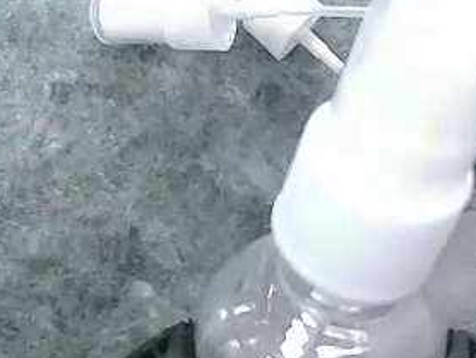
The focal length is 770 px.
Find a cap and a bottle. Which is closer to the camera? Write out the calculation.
Cap: pixel (170, 11), depth ≈ 23.3 cm
Bottle: pixel (319, 333), depth ≈ 12.0 cm
Depths: 12.0 < 23.3
Answer: bottle
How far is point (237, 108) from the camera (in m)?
0.255
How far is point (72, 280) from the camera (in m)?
0.228
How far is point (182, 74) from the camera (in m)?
0.256
